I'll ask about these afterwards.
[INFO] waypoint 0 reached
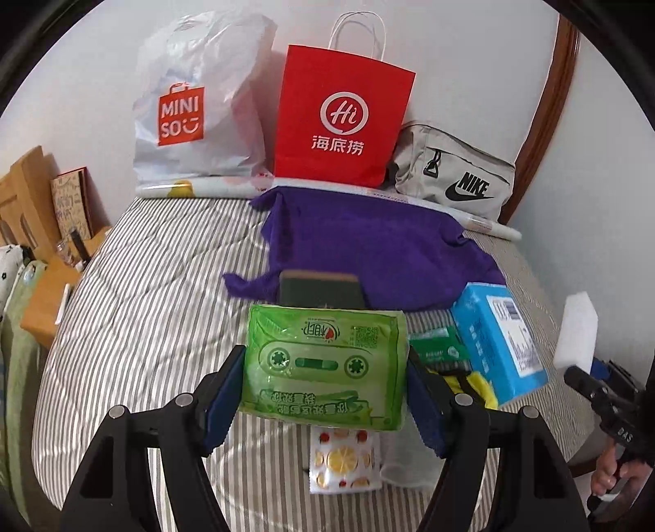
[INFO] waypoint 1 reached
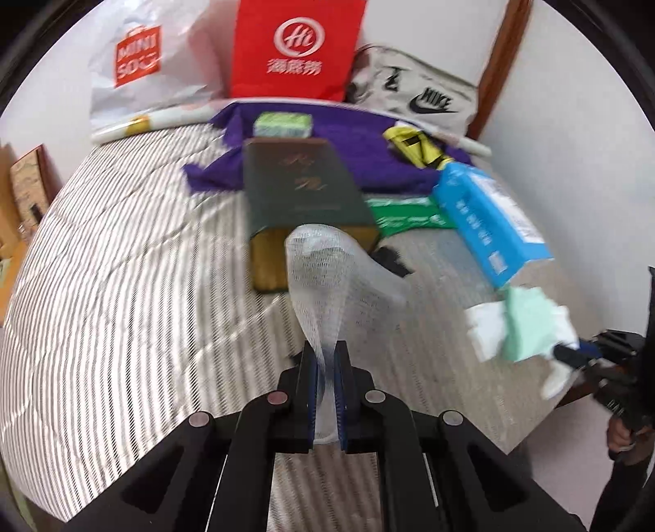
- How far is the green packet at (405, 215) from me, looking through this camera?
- About 25.4 centimetres
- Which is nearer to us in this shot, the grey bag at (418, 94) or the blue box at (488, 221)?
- The blue box
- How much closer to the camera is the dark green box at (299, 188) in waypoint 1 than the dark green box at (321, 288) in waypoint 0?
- 8.1 centimetres
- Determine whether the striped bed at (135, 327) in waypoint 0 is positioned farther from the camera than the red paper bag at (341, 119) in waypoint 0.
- No
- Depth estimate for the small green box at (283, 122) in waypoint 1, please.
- About 27.7 centimetres
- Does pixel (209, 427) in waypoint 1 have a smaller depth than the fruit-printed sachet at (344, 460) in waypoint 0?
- Yes
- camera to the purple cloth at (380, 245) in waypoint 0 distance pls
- About 37.8 centimetres
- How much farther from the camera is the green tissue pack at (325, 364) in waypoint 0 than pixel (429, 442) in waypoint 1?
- 3.6 centimetres
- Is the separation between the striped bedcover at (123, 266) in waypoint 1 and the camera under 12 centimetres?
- No
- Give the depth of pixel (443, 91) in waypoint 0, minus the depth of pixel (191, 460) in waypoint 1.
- 36.9 centimetres
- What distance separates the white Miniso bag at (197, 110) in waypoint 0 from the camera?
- About 27.7 centimetres
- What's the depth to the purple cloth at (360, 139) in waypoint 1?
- About 34.8 centimetres
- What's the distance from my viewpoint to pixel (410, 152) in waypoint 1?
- About 29.4 centimetres
